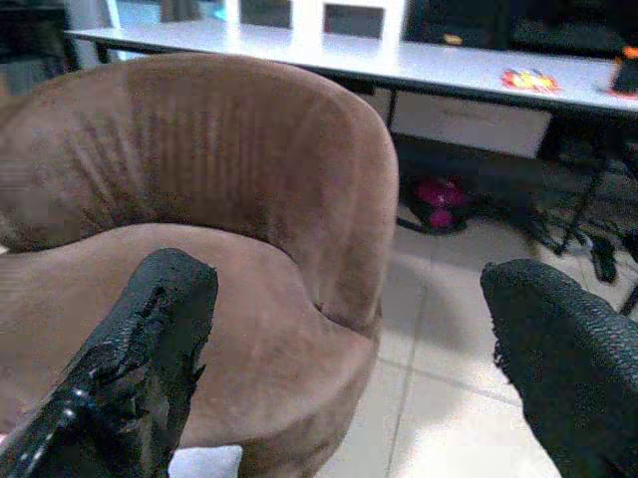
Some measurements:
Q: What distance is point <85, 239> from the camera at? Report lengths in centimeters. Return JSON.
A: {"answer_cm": 88.2}
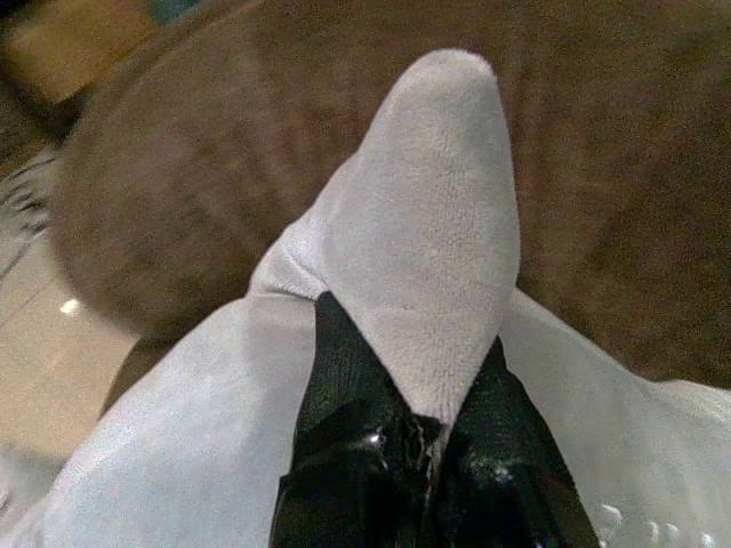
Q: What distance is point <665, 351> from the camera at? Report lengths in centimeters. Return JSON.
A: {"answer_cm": 38.1}
